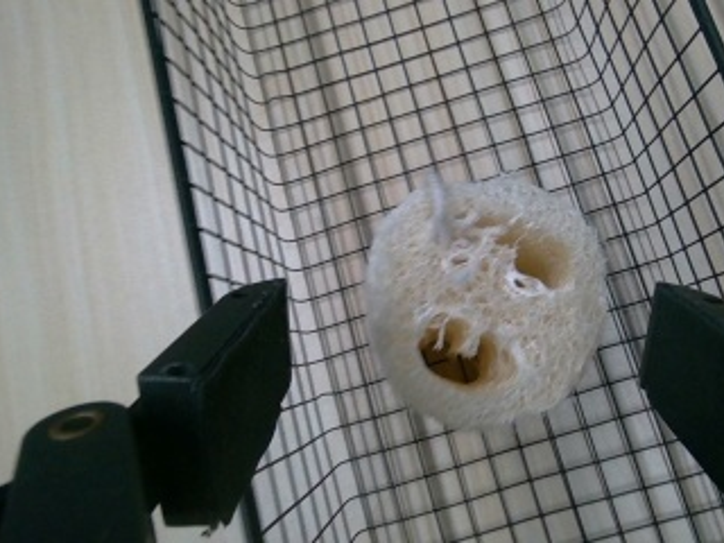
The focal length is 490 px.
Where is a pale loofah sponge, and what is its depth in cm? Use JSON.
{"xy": [487, 279], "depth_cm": 11.8}
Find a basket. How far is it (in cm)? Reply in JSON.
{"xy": [329, 96], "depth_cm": 21.8}
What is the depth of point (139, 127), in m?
0.224
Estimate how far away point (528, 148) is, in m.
0.204
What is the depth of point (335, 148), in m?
0.214
